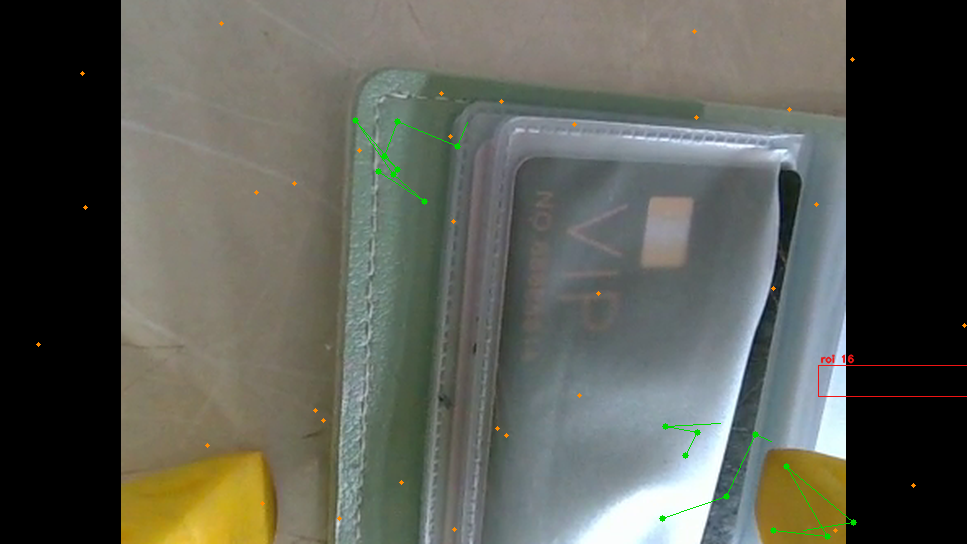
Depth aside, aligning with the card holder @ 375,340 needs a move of 2.0 centimetres left and 1.9 centimetres up.
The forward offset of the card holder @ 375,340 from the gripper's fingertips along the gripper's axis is 0.9 centimetres.
